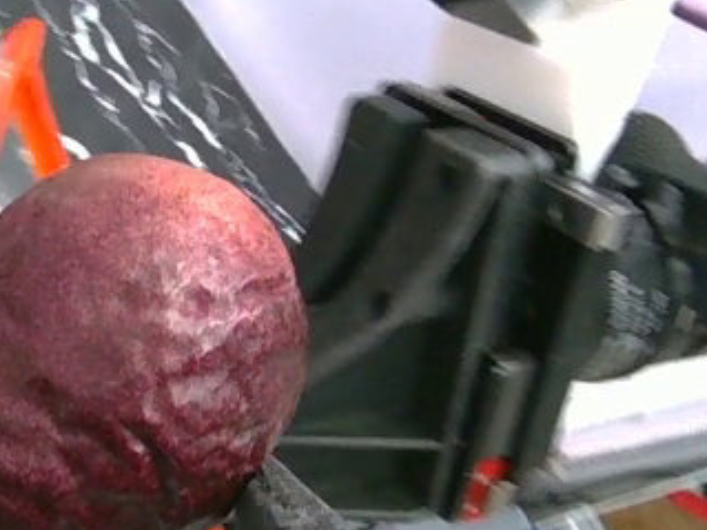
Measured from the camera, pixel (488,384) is 24.3 centimetres away.
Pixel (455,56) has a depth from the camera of 25.8 centimetres.
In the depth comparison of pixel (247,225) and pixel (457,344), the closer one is pixel (247,225).
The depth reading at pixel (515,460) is 25.8 centimetres.
